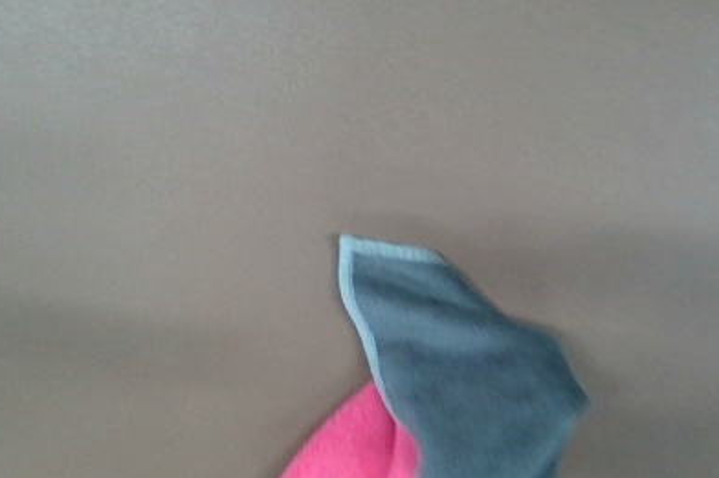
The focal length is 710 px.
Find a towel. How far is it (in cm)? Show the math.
Pixel: (428, 471)
Opposite edges: (337, 414), (556, 473)
Apparent size = √((556 - 337)² + (473 - 414)²) = 227 px
Real size ≈ 11.1 cm
Distance from the camera = focal length × real size / apparent size = 710 × 11.1 / 227 = 34.7 cm
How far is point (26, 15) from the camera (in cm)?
30.5
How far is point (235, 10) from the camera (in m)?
0.305
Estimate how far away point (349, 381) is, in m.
0.343
